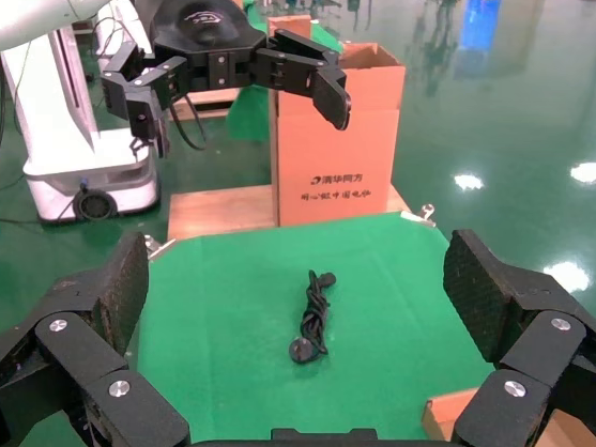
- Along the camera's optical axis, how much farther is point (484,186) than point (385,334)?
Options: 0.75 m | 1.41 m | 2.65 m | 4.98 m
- 1.41 m
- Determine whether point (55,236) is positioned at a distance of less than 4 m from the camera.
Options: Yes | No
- Yes
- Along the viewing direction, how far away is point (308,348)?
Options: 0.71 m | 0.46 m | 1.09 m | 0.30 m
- 0.71 m
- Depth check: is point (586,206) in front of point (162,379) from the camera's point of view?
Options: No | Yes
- No
